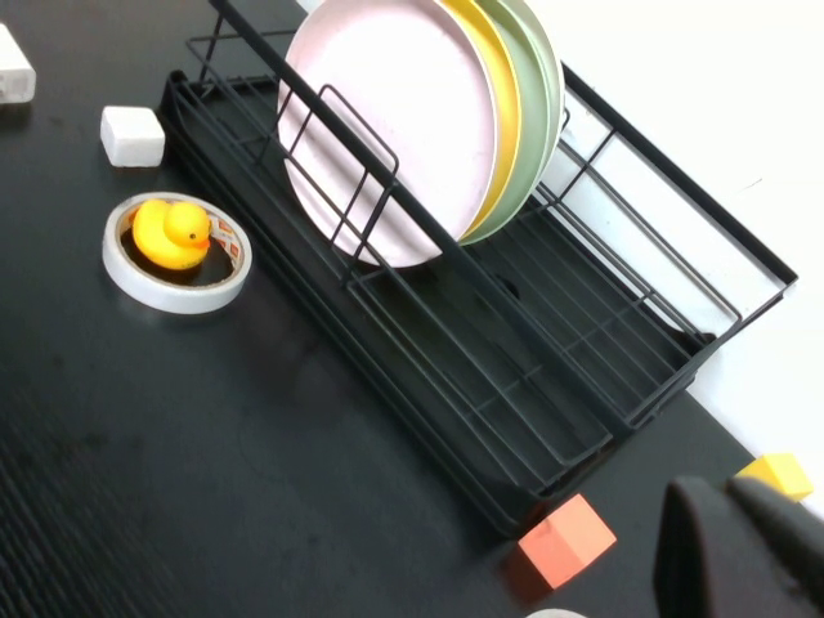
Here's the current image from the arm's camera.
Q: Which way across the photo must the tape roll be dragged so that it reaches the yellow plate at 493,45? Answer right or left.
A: right
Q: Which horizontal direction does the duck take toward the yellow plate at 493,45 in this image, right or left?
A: right
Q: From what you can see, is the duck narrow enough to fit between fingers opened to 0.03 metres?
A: no
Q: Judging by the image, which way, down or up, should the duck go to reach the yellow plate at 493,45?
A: up
